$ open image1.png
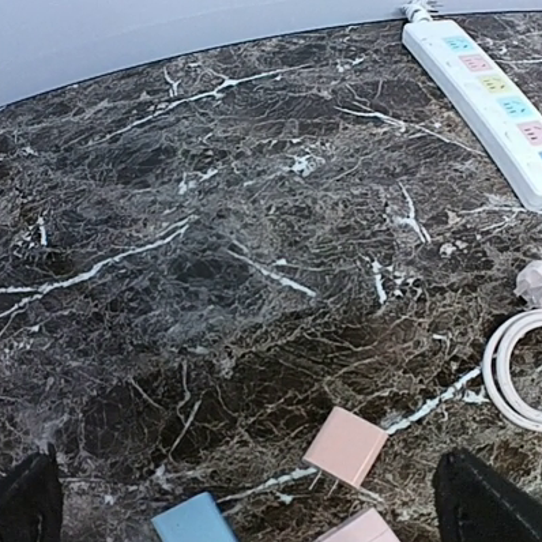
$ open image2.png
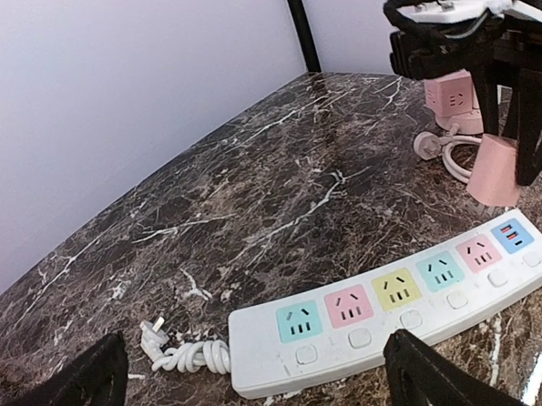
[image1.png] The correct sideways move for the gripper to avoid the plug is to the left.
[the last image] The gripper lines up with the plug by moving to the left.
